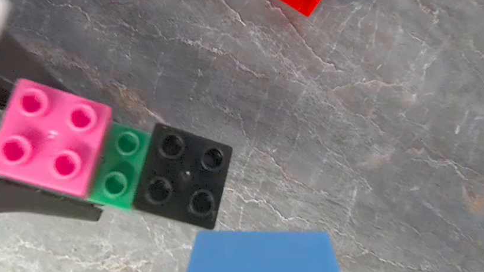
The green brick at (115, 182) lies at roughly 15 cm from the camera.
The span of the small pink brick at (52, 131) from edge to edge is 3 cm.
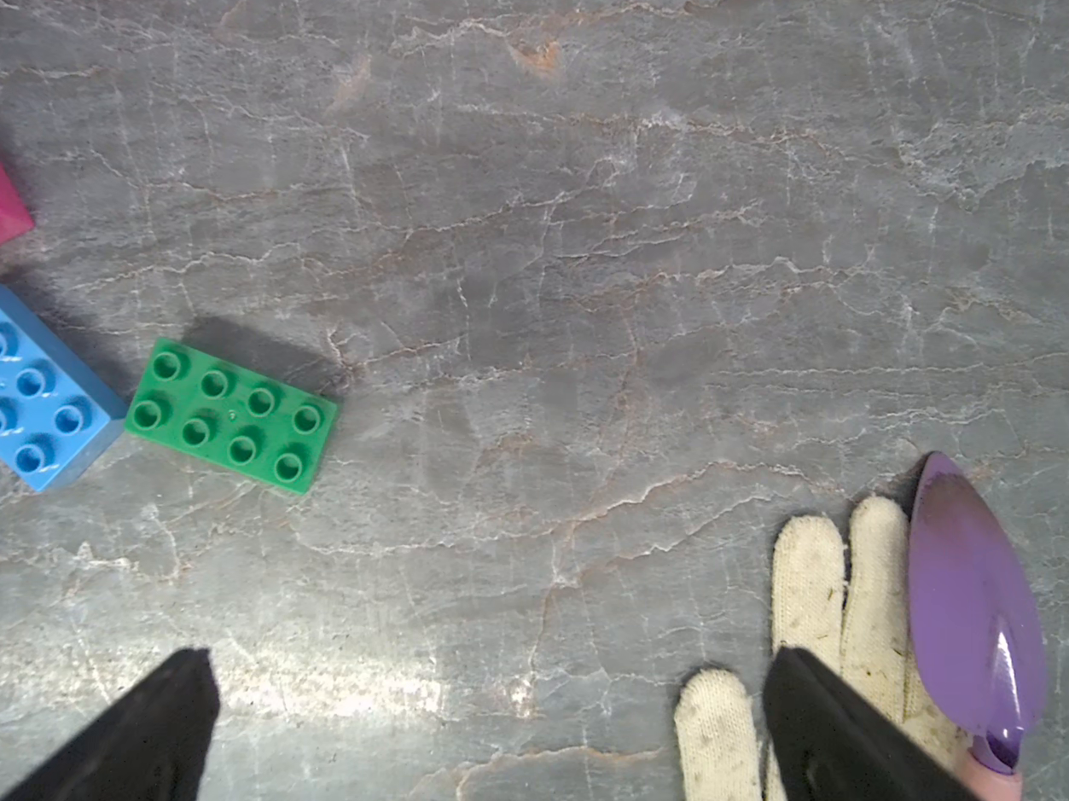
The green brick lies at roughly 20 cm from the camera.
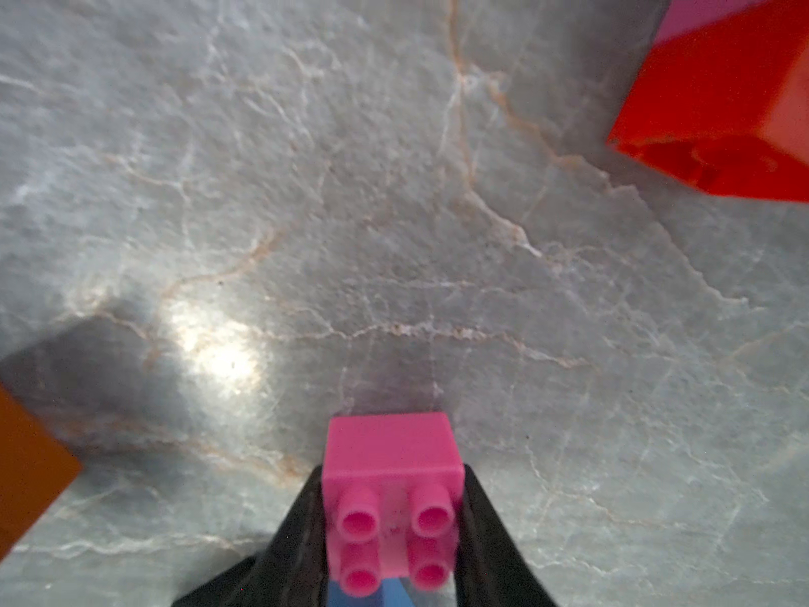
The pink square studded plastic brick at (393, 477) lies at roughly 8 cm from the camera.
